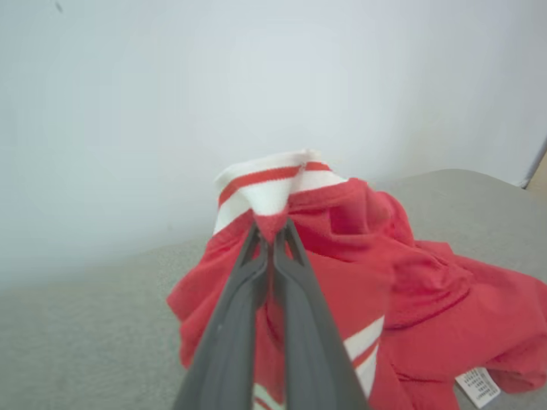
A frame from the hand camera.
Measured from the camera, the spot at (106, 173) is 40 centimetres away.
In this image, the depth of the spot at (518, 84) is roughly 73 centimetres.
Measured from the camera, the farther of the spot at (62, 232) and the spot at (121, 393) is the spot at (62, 232).
